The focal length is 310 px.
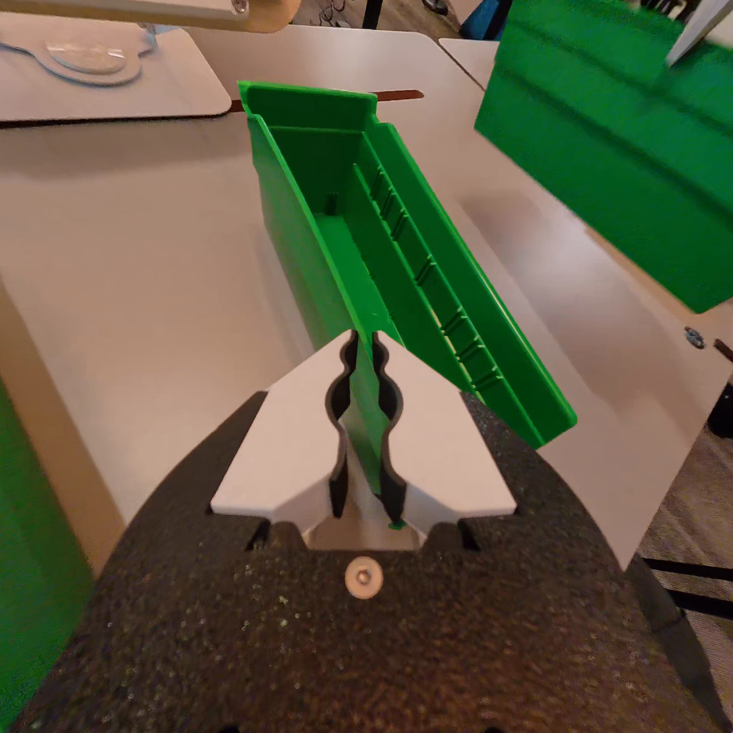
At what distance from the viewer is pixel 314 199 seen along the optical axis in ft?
0.953

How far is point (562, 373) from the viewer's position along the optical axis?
12.70 inches

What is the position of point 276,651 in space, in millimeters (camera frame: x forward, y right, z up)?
(42, -12, -39)

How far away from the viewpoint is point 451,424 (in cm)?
8.5

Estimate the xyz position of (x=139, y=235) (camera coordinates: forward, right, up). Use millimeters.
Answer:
(250, -184, 106)

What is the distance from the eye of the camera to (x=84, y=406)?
0.631 feet

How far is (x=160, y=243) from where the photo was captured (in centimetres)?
25.2

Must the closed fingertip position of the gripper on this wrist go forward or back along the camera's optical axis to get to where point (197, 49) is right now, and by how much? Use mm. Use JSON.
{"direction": "forward", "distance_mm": 209}

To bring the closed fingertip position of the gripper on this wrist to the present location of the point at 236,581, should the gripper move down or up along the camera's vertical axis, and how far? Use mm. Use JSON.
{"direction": "down", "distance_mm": 49}

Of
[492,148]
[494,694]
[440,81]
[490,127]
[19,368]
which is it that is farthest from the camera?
[440,81]

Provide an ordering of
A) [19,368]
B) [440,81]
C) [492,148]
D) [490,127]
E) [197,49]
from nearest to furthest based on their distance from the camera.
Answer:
[19,368], [490,127], [197,49], [492,148], [440,81]

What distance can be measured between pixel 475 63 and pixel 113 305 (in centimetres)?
77.4

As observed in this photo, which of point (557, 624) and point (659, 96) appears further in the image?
point (659, 96)

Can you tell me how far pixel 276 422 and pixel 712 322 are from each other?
65.5cm

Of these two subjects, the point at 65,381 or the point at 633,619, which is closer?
the point at 633,619

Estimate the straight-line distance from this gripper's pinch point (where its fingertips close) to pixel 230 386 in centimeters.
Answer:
12.4

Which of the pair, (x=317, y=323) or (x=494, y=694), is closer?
(x=494, y=694)

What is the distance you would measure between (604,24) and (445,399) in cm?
29.3

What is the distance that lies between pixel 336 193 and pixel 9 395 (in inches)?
11.11

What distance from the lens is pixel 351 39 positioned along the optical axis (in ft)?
1.602

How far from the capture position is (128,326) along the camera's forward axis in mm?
219

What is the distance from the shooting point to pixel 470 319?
0.201 m

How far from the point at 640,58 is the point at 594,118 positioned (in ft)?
0.107

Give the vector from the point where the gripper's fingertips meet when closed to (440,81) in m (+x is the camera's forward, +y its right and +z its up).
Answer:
(0.364, 0.125, 0.464)

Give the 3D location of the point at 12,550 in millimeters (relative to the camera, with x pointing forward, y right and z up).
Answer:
(147, -170, -88)

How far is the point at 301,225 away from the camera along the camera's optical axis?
0.179 metres

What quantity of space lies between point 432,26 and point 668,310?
3.387m
